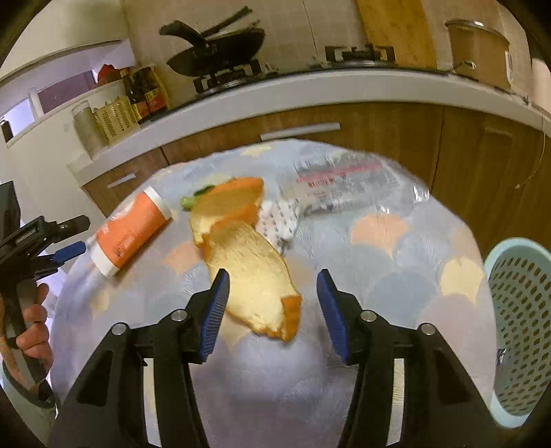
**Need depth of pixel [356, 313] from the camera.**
8.2 centimetres

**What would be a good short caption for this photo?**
Cluttered pale surface in a kitchen-like room

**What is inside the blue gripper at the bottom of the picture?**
The gripper at the bottom is black, not blue, and nothing is held between its fingers.

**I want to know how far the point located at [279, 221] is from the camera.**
19.0 centimetres

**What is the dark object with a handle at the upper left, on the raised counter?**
It looks like a dark cooking pan.

